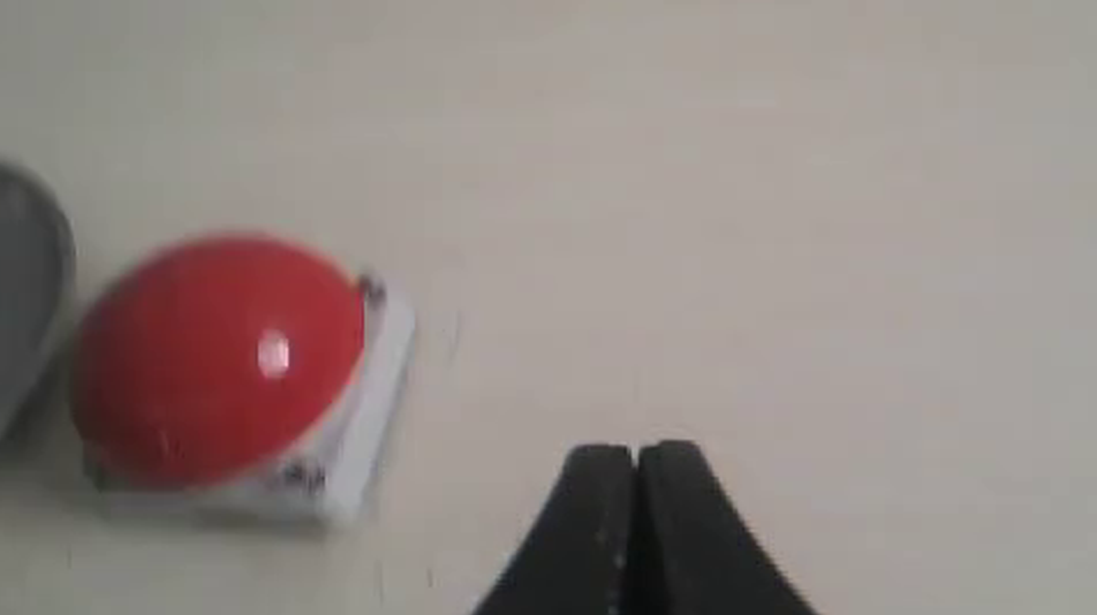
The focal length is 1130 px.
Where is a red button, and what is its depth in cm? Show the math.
Position in the image: (224, 346)
Opposite edges: (104, 464), (311, 257)
Span in pixels = sqrt((311 - 104)^2 + (464 - 257)^2) = 293 px
Real span: about 8.3 cm
Depth = focal length * real span / span in pixels = 1130 * 8.3 / 293 = 32.0 cm
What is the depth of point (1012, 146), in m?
0.397
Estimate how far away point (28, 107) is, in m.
0.510
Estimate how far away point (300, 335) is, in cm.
33.0
